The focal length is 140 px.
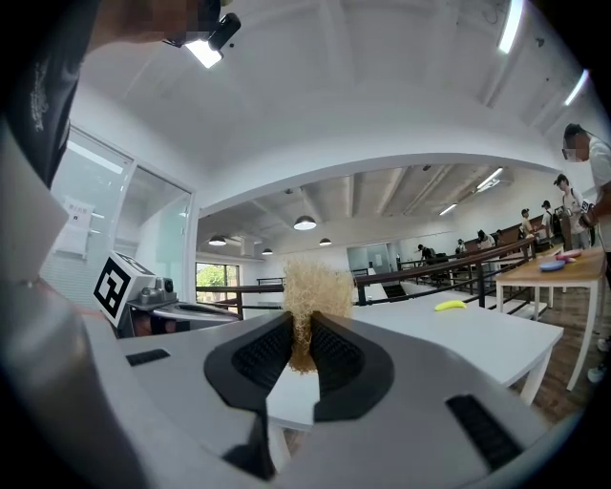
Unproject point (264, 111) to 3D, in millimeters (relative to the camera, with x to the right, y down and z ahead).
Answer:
(-659, -2196, 1862)

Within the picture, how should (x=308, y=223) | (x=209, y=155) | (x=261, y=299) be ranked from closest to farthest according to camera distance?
(x=209, y=155), (x=308, y=223), (x=261, y=299)

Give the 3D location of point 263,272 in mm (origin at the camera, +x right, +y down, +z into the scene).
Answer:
(-1873, 1365, 6454)

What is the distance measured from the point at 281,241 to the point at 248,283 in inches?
98.21

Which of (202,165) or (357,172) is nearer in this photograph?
(357,172)

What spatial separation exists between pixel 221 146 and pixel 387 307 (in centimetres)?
346.0

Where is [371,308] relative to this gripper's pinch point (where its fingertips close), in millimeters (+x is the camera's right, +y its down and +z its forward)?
(539, 461, 920)

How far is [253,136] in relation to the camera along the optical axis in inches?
80.26

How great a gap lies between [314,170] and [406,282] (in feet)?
21.01

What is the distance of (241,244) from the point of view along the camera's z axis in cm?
516.9

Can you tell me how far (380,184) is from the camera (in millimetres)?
4527

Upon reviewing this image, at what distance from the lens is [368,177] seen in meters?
4.17

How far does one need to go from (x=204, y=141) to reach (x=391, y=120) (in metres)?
3.11

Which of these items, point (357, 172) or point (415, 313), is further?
point (357, 172)

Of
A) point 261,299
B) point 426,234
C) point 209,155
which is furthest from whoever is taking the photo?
point 261,299

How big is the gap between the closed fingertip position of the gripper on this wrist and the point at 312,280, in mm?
28

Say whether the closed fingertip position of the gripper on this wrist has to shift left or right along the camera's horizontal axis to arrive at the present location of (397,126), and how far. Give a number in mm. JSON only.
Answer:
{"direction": "right", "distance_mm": 1200}

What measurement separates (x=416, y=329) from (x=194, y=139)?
3.69 m

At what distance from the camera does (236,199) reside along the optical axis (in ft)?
6.25

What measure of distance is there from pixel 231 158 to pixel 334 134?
5.588 ft

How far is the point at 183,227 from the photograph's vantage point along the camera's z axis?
1742 millimetres

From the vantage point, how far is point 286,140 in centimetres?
178.5

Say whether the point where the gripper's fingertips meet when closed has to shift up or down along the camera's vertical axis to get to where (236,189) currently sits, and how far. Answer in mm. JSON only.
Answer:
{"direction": "up", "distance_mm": 805}

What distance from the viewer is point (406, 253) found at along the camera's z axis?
215.64 inches

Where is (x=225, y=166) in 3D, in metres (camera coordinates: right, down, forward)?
(-1.316, -1.279, 2.076)

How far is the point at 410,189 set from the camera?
4.43 meters

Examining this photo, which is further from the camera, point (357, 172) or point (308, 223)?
point (308, 223)
